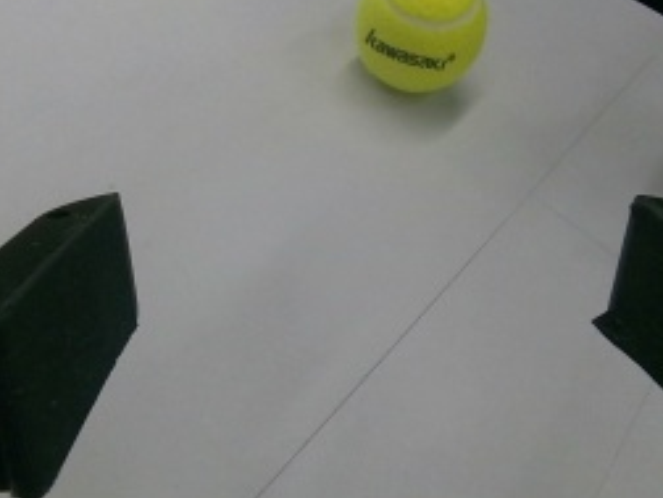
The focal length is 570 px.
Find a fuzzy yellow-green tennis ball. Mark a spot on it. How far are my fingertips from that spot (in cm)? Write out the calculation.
Where the fingertips would meet: pixel (362, 249), depth ≈ 10.8 cm
Fuzzy yellow-green tennis ball: pixel (424, 9), depth ≈ 26.6 cm
Forward = object depth − fingertip depth = 26.6 − 10.8 = 15.8 cm
Right of the fingertips ≈ 3.6 cm
Down from the fingertips ≈ -11.9 cm
Distance = √(forward² + right² + down²) = √(15.8² + 3.6² + (-11.9)²) = 20.1 cm
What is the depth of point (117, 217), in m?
0.09
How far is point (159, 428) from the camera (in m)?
0.19
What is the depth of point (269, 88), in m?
0.30
